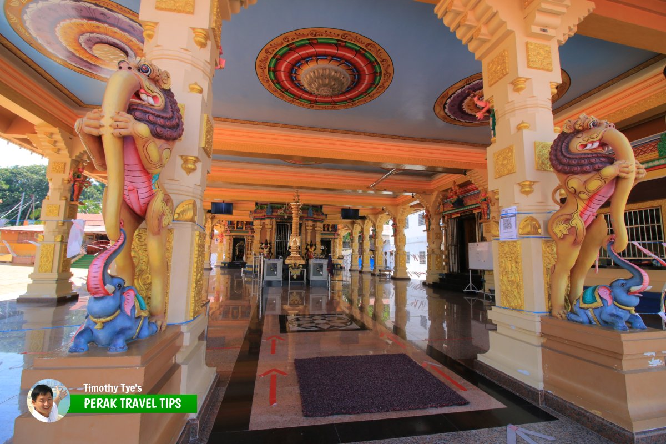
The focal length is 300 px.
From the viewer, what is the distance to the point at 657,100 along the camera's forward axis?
13.3ft

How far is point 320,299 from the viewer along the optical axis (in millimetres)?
6828

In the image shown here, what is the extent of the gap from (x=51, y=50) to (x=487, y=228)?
9.28 meters

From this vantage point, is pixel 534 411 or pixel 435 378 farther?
pixel 435 378

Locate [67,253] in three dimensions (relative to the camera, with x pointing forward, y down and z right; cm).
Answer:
(135, 15, -121)

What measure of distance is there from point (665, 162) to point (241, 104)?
6.80 m

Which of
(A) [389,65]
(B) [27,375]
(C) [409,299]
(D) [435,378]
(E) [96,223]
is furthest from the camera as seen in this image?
(E) [96,223]

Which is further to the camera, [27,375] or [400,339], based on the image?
[400,339]

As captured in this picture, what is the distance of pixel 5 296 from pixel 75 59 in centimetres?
550

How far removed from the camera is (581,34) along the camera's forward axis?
9.88 ft

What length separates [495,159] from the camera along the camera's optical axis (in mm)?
2594

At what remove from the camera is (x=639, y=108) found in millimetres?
4266

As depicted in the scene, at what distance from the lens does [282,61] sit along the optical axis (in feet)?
13.5

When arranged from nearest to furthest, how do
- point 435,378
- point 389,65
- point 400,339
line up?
point 435,378
point 400,339
point 389,65

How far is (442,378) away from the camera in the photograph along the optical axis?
7.93 feet

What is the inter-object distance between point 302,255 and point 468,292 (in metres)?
6.98

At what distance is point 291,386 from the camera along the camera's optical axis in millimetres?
2217

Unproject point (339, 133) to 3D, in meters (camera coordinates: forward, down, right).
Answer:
(6.43, -1.92, 0.15)

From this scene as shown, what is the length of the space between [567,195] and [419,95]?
3475 mm

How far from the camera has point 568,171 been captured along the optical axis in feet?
6.53

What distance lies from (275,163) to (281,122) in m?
2.55

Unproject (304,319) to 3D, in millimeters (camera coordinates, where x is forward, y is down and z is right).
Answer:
(4570, 1511, -441)

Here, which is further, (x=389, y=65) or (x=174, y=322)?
(x=389, y=65)
